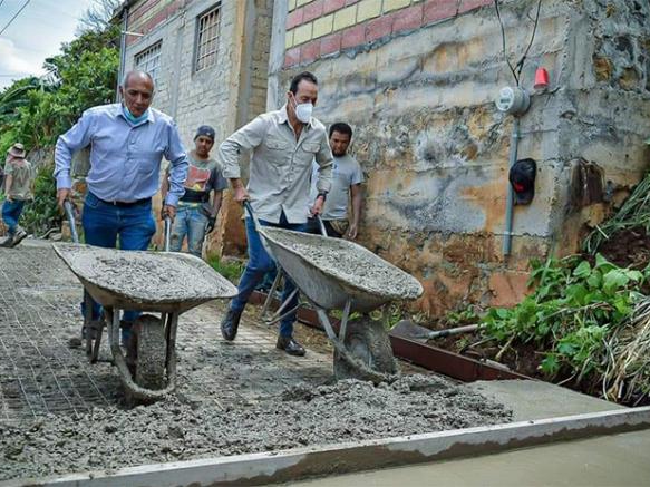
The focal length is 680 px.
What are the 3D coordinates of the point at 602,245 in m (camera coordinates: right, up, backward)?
(1.89, -0.02, -4.62)

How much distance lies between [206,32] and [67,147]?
800cm

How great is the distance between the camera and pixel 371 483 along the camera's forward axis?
7.26ft

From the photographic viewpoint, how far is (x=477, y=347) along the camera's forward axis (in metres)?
4.48

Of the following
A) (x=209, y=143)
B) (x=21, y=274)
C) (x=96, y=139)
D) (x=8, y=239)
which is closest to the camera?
(x=96, y=139)

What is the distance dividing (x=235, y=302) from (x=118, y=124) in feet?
4.76

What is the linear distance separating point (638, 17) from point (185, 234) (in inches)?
169

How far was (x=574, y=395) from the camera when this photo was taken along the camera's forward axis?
345cm

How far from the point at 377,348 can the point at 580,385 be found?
116cm

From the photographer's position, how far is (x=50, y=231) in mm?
15356

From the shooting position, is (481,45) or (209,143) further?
(209,143)

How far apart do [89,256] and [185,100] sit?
8776 mm

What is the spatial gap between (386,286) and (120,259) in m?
1.36

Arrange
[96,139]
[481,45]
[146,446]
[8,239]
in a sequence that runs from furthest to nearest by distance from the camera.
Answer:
[8,239] > [481,45] > [96,139] > [146,446]

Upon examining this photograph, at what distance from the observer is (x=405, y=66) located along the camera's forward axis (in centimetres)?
599

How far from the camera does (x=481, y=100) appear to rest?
5214 millimetres

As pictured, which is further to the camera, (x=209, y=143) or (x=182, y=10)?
(x=182, y=10)

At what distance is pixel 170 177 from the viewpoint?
167 inches

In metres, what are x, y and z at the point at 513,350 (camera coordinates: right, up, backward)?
(1.19, -0.67, -4.26)

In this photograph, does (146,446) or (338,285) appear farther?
(338,285)

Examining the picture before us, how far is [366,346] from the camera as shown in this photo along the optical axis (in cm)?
361

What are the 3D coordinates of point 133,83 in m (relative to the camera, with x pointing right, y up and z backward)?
(-1.09, 0.91, -3.88)

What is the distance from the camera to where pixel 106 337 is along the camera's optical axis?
15.2 feet
